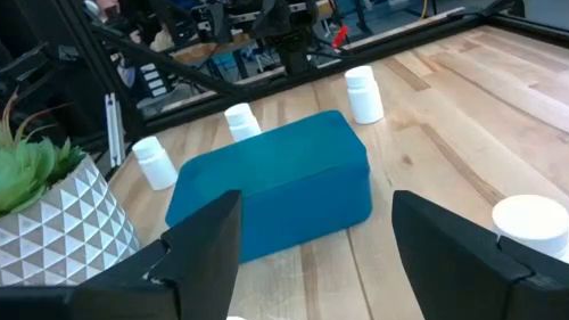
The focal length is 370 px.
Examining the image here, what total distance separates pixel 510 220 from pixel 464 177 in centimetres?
15.7

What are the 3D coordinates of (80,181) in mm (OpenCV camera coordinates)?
(-181, 19, 329)

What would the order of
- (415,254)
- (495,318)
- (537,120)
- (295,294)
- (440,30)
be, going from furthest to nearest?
(440,30)
(537,120)
(295,294)
(415,254)
(495,318)

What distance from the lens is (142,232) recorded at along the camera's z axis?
452mm

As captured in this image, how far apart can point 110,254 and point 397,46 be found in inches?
24.11

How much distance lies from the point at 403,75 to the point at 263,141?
1.076ft

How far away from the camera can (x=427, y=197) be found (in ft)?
1.115

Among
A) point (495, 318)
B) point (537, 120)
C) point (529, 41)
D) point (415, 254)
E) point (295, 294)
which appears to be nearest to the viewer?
point (495, 318)

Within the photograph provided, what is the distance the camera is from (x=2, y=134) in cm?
34.3

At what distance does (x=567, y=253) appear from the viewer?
0.617 feet

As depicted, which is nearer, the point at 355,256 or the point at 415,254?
the point at 415,254

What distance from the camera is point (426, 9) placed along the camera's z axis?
158.43 inches

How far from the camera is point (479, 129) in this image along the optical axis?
1.319 ft

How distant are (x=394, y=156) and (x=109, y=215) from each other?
30.1 cm

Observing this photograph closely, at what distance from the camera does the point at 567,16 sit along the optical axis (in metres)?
2.810

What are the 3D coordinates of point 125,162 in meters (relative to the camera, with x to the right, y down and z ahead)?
(-0.293, 0.004, 0.687)

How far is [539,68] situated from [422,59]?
0.199m

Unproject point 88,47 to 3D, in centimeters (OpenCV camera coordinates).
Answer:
(-36.9, -21.2, 68.9)

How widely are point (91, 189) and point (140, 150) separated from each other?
0.173 metres

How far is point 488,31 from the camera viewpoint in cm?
65.4

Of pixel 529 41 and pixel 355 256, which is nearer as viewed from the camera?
pixel 355 256

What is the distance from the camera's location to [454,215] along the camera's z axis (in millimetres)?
87
